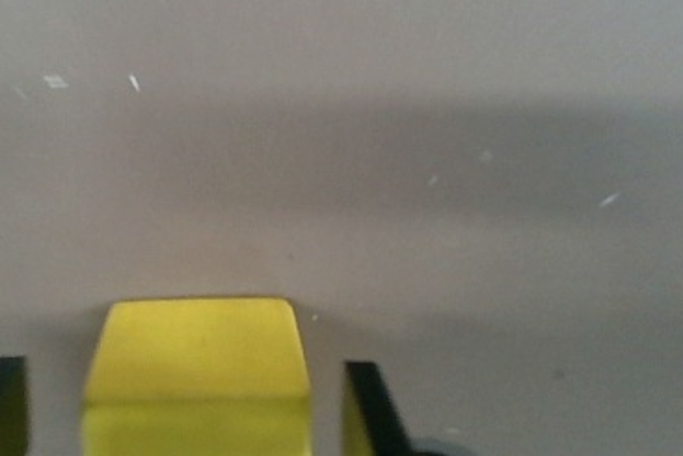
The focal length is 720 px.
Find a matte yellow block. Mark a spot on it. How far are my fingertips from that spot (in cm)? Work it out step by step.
Where the fingertips would meet: pixel (190, 393), depth ≈ 16.4 cm
Matte yellow block: pixel (198, 399), depth ≈ 14.9 cm
Ahead = object depth − fingertip depth = 14.9 − 16.4 = -1.5 cm
Right of the fingertips ≈ 0.3 cm
Down from the fingertips ≈ -0.4 cm
Total distance = √(ahead² + right² + down²) = √((-1.5)² + 0.3² + (-0.4)²) = 1.6 cm
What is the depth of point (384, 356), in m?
0.20
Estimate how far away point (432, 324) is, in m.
0.20
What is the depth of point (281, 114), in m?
0.19
